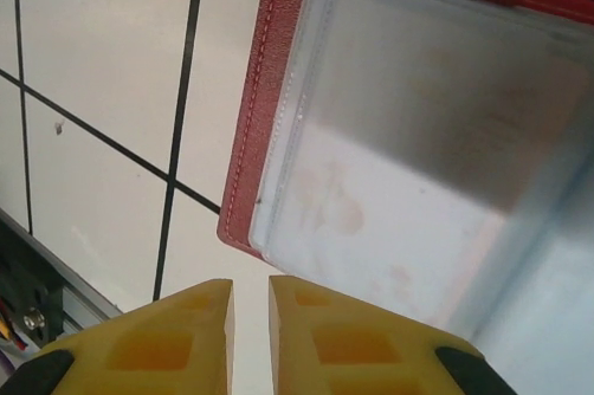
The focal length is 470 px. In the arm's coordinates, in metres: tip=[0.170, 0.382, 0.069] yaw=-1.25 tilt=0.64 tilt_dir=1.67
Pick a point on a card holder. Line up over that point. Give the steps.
Card holder: at (262, 103)
Going straight down, the gripper lands at: (351, 207)
Offset right in the image ≈ -0.029 m
Offset up in the image ≈ 0.026 m
Image right, in the arm's axes = (cos(yaw), sin(yaw)) = (cos(-1.25), sin(-1.25)) = (0.315, -0.949)
Image up, in the arm's axes = (-sin(yaw), cos(yaw)) = (0.949, 0.315)
Move = offset right · image right + offset up · image up = -0.029 · (0.315, -0.949) + 0.026 · (0.949, 0.315) = (0.016, 0.036) m
New position = tip + move = (0.170, 0.382) + (0.016, 0.036) = (0.186, 0.418) m
Distance to move = √(0.016² + 0.036²) = 0.039 m
Already lined up (within 0.02 m)? 0.039 ≥ 0.02, so no
